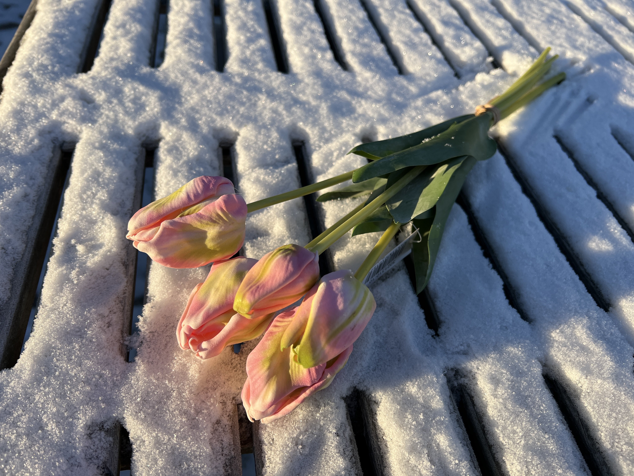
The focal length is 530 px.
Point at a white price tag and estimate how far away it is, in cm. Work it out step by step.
Location: (390, 259)
Edge pixels: (364, 284), (418, 233)
Apparent size = √((418 − 364)² + (284 − 233)²) = 74 px
Actual size ≈ 6.5 cm
Depth = focal length × actual size ÷ apparent size = 530 × 6.5 ÷ 74 = 46.6 cm
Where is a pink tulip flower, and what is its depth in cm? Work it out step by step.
Location: (191, 224)
Edge pixels: (134, 242), (246, 207)
Apparent size = √((246 − 134)² + (242 − 207)²) = 117 px
Actual size ≈ 8.3 cm
Depth = focal length × actual size ÷ apparent size = 530 × 8.3 ÷ 117 = 37.6 cm
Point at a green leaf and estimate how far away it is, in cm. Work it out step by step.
Location: (437, 149)
Edge pixels: (352, 176), (487, 132)
Apparent size = √((487 − 352)² + (176 − 132)²) = 142 px
Actual size ≈ 13.1 cm
Depth = focal length × actual size ÷ apparent size = 530 × 13.1 ÷ 142 = 48.9 cm
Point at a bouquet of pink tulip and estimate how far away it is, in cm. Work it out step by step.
Location: (295, 267)
Edge pixels: (181, 343), (562, 80)
Apparent size = √((562 − 181)² + (343 − 80)²) = 463 px
Actual size ≈ 32.2 cm
Depth = focal length × actual size ÷ apparent size = 530 × 32.2 ÷ 463 = 36.9 cm
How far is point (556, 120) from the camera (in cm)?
68.2
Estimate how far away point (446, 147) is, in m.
0.488
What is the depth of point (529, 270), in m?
0.520
